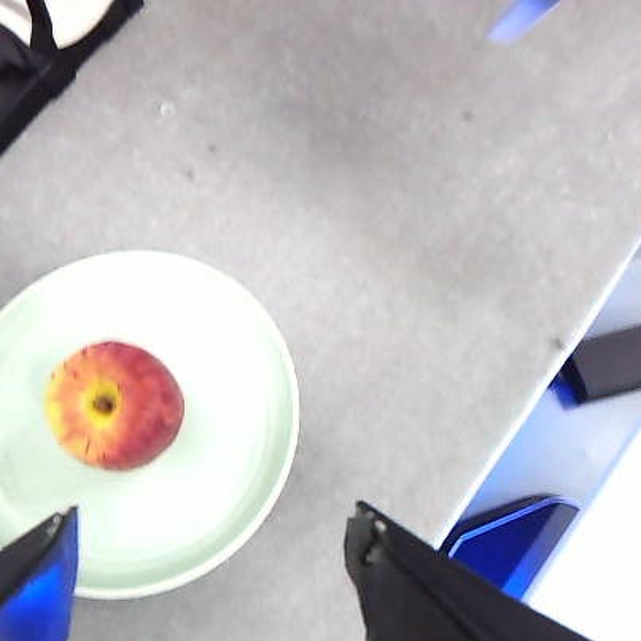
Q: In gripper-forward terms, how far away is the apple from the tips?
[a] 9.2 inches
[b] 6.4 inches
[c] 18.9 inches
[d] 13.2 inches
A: [a]
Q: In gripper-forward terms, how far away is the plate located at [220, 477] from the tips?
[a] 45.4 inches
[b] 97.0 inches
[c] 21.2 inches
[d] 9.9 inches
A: [d]
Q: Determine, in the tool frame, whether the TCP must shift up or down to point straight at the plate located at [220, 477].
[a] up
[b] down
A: [b]
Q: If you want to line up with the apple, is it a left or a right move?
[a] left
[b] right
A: [a]
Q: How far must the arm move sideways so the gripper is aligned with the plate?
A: right: 0.1 inches
